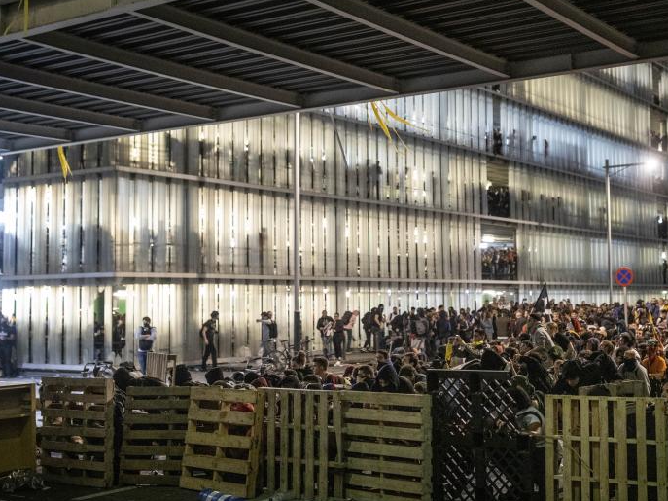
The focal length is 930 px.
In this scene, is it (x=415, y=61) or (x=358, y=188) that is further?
(x=358, y=188)

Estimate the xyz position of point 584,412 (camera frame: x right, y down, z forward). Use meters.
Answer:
(2.61, 1.69, 9.65)

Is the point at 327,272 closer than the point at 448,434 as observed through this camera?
No

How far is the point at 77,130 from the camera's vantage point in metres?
19.1

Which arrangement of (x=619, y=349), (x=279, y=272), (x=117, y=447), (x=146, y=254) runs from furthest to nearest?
(x=279, y=272) > (x=146, y=254) > (x=619, y=349) > (x=117, y=447)

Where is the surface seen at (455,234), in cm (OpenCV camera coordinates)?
(640, -82, 4893)

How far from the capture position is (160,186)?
32371mm

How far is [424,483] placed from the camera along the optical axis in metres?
10.2

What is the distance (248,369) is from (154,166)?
45.9ft

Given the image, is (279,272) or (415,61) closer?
(415,61)

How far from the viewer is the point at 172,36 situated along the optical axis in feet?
42.2

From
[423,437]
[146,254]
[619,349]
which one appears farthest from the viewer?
[146,254]

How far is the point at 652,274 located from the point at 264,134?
44.7 metres

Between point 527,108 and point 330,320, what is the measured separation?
2633 cm

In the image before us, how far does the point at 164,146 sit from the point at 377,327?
10.5 meters

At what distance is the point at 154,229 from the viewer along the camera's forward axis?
105ft

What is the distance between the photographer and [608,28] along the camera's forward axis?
12458mm

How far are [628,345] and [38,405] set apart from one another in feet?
28.9

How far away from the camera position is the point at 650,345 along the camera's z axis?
16.4m

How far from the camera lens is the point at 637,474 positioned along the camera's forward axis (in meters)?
9.40

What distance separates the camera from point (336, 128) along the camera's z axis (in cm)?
4037

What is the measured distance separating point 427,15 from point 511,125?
42.9 meters

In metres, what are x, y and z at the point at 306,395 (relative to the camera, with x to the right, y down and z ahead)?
(-0.32, 1.72, 11.02)
